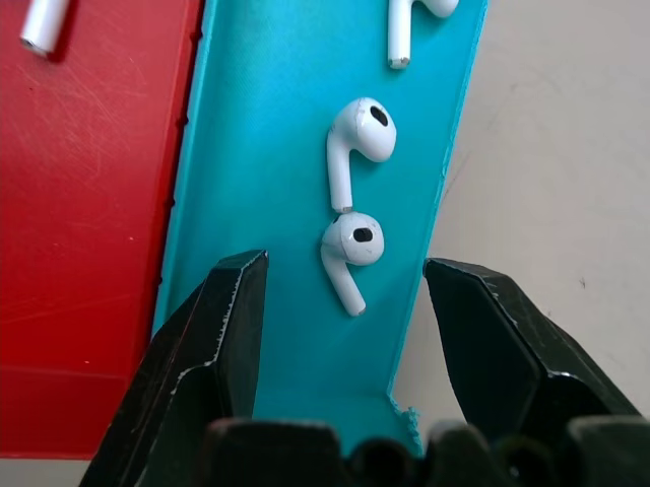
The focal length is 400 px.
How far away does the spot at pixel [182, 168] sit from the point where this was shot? 9.1 cm
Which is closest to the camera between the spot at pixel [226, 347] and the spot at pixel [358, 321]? the spot at pixel [226, 347]
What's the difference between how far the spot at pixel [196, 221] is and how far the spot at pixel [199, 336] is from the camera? 3.5 cm
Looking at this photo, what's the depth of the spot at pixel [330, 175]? 10.6 cm
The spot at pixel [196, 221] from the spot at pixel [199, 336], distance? 4.2 cm
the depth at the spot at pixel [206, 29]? 8.7 cm
